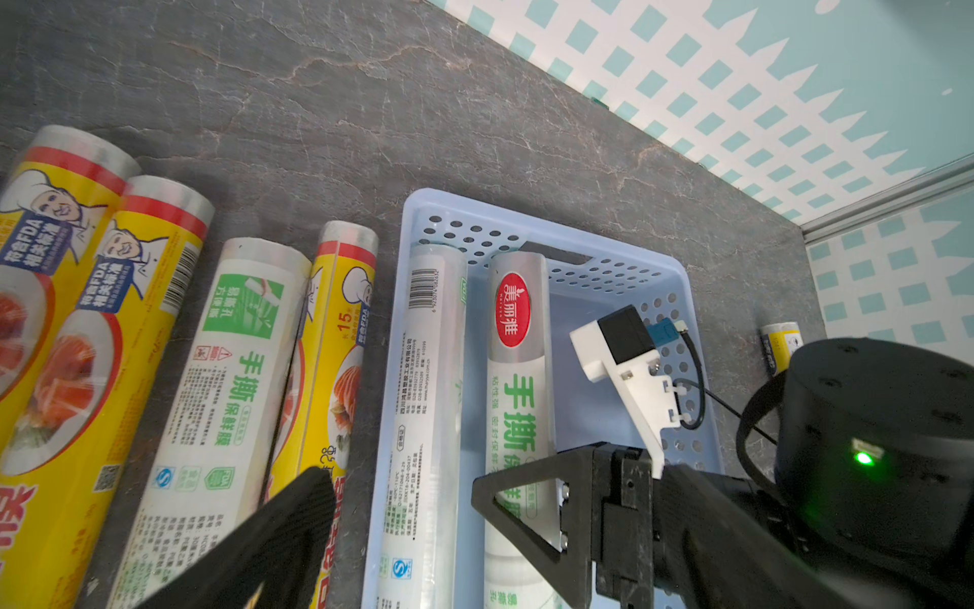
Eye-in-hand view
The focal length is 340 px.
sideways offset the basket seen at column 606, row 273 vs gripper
Should be 10.6cm to the right.
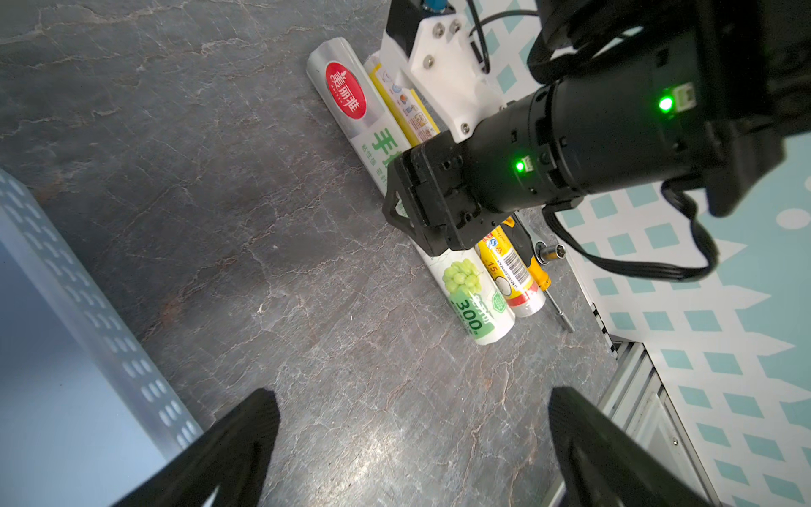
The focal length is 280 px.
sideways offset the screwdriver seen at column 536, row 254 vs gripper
Should be 16.1cm to the right.
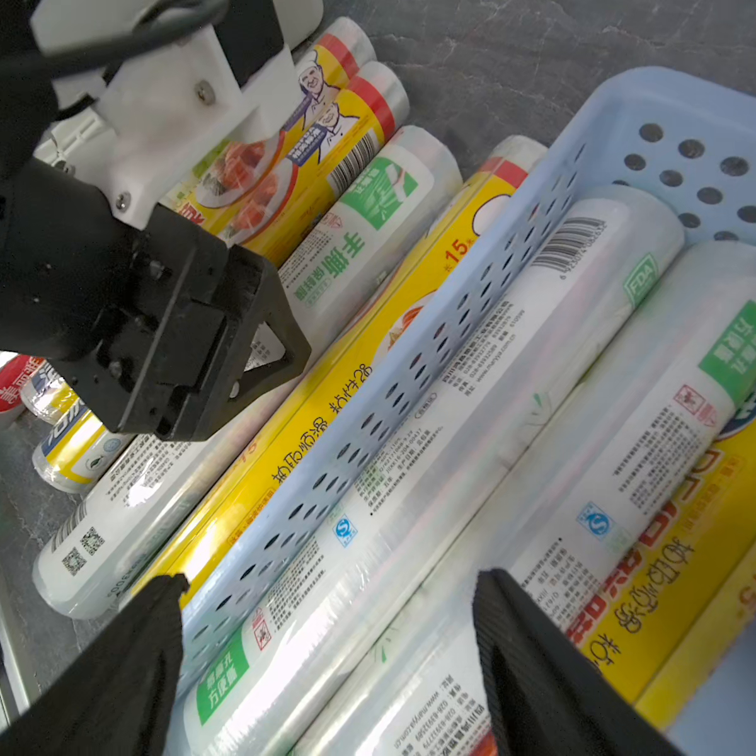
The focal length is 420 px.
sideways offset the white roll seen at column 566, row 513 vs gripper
Should be 9.1cm to the right.
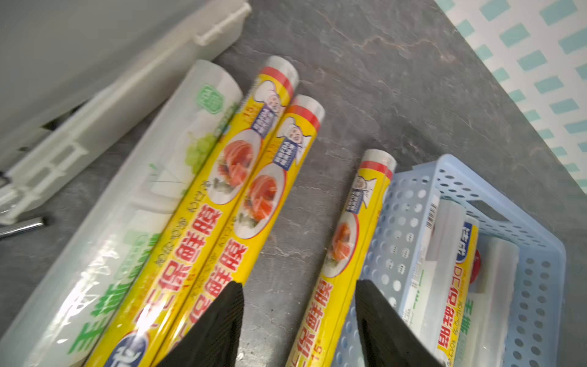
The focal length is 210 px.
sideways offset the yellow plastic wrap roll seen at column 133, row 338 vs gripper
Should be 11.6cm to the left.
